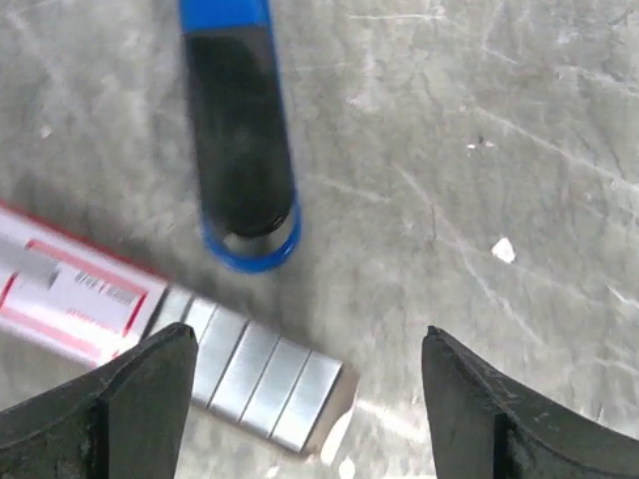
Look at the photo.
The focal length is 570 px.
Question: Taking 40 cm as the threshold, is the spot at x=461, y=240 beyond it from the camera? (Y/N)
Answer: N

